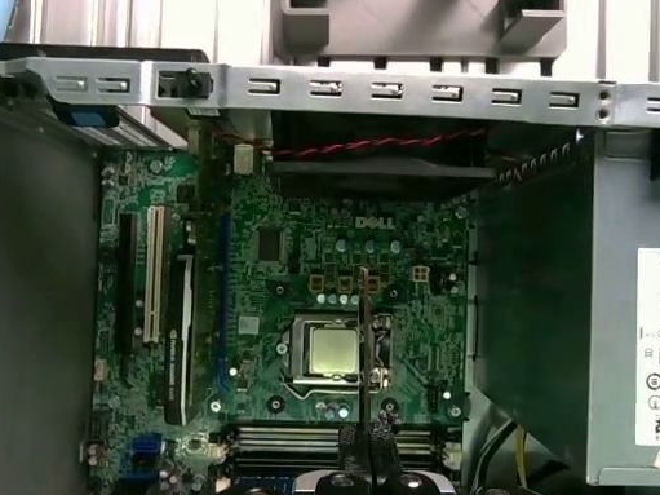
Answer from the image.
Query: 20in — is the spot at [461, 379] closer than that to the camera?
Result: Yes
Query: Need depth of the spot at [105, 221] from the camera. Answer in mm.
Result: The camera is 336mm from the spot at [105, 221].
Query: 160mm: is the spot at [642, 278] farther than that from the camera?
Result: Yes
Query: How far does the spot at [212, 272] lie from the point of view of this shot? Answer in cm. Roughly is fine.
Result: The spot at [212, 272] sits about 30cm away.
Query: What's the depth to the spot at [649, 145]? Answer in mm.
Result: Around 200mm.
